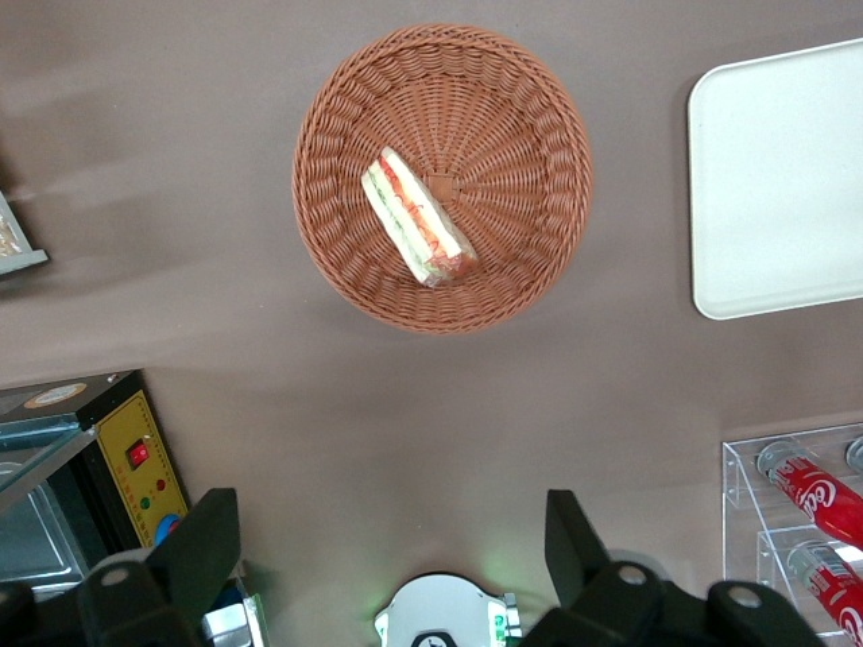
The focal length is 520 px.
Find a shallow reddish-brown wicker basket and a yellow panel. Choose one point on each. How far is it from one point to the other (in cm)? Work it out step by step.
Shallow reddish-brown wicker basket: at (540, 121), depth ≈ 51.5 cm
Yellow panel: at (127, 457), depth ≈ 58.4 cm
Offset in the image plane ≈ 56.9 cm
Depth offset = 58.4 − 51.5 = 6.9 cm
Straight-line distance = √(offset in the image plane² + depth offset²) = √(56.9² + 6.9²) = 57.3 cm
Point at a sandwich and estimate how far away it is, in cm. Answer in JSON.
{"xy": [418, 223], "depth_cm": 47.4}
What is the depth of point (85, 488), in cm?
53.6
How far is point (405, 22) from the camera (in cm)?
51.4
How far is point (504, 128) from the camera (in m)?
0.53
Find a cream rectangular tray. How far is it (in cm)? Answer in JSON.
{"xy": [782, 174], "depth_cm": 54.9}
